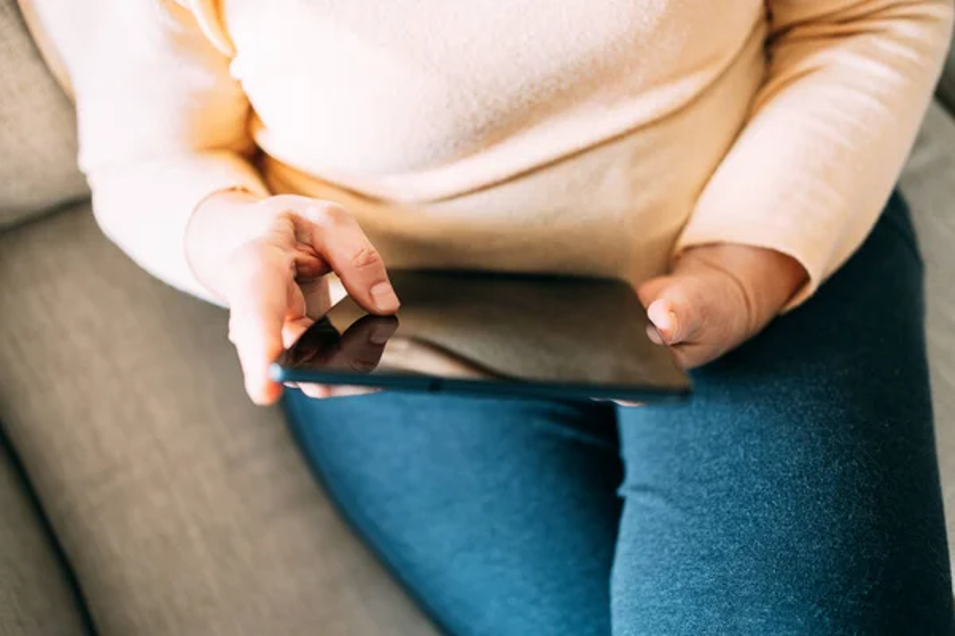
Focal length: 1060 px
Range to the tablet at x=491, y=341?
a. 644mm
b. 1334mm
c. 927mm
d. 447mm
a
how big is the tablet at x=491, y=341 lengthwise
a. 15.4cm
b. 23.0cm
b
